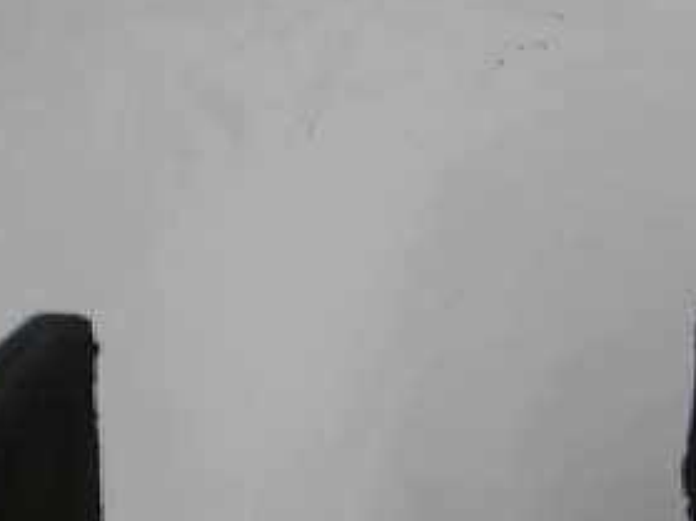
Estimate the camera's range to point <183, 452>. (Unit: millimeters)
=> 376 mm
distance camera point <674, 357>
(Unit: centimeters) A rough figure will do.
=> 38 cm
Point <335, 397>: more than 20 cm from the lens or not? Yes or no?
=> yes
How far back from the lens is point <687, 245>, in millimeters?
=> 403 mm
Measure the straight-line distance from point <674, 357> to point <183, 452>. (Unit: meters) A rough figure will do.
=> 0.15 m
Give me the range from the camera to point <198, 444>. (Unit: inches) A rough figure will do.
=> 15 in
